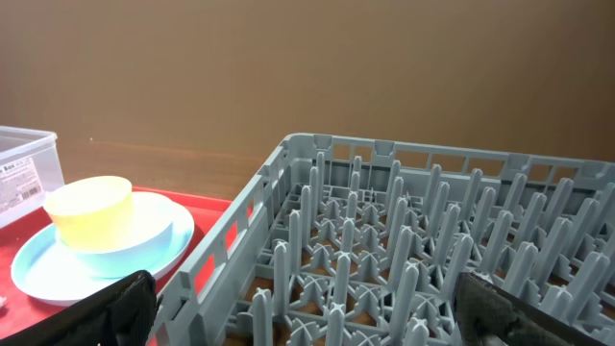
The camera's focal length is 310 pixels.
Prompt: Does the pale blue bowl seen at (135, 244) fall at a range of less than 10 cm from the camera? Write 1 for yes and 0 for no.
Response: 0

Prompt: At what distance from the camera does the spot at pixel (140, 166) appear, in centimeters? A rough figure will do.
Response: around 60 cm

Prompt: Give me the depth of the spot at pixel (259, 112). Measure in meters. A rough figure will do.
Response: around 0.63 m

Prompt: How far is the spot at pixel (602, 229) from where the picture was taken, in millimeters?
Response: around 404 mm

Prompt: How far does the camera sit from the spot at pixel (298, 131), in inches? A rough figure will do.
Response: around 25 in

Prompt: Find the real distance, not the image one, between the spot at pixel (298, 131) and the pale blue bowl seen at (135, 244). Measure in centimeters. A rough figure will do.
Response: around 39 cm

